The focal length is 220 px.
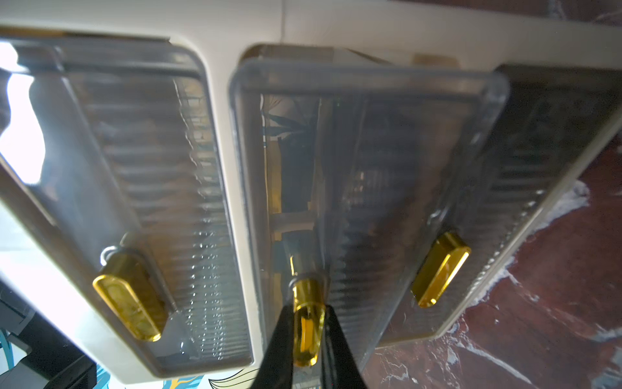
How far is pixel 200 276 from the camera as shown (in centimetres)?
9.9

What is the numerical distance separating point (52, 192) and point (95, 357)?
10.8 centimetres

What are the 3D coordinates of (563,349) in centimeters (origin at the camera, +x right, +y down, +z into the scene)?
(13.5, 7.7, 11.4)

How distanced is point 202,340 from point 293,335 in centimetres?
8.6

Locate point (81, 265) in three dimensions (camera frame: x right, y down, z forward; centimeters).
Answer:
(-8.5, 2.7, 8.3)

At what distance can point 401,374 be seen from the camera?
0.854 feet

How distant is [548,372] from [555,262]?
5.8cm

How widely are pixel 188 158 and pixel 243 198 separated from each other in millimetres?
21

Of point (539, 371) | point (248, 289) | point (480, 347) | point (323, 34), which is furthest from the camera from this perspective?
point (480, 347)

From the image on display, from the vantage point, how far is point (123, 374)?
137mm

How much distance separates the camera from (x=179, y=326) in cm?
12.0

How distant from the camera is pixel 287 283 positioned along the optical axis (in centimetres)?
9.9

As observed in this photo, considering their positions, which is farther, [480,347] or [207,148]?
[480,347]

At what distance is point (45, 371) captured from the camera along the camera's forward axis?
0.224 metres

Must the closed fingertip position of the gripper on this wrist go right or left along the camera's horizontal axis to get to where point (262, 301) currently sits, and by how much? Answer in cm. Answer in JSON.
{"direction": "left", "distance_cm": 2.2}

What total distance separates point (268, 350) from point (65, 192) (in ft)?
0.254

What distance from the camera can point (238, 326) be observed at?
124 millimetres

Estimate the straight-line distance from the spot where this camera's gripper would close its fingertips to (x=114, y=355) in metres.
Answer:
0.119

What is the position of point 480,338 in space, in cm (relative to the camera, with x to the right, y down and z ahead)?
(12.9, 10.0, 15.9)

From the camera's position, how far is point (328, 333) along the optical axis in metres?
0.076

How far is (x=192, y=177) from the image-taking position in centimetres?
7.1

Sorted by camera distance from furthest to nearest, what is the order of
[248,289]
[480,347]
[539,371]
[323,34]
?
[480,347] → [539,371] → [248,289] → [323,34]

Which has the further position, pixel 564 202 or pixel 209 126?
pixel 564 202

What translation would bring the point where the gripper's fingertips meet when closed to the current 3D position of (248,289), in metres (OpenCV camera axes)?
(-0.027, -0.007, 0.008)

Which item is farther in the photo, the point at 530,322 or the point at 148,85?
the point at 530,322

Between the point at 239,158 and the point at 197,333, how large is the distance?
0.112 m

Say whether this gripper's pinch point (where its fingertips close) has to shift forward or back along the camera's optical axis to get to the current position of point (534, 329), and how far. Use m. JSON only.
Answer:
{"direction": "forward", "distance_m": 0.031}
